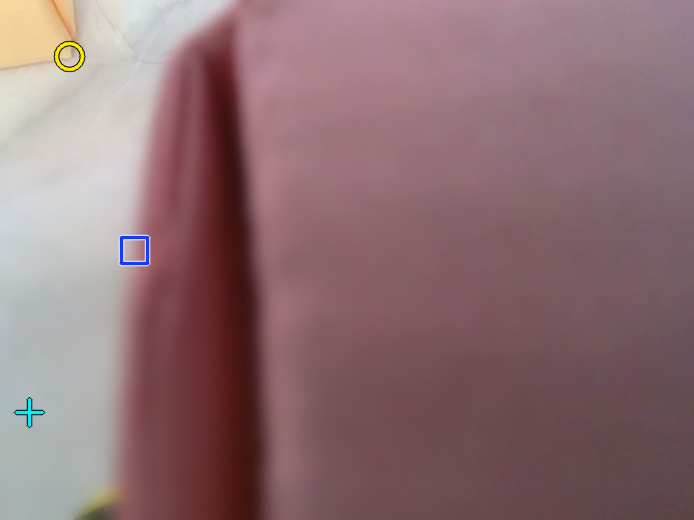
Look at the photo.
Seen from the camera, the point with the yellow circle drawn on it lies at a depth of 13 cm.
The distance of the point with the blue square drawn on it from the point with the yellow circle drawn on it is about 6 cm.
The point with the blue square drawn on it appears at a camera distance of 11 cm.
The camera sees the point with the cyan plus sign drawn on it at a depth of 11 cm.
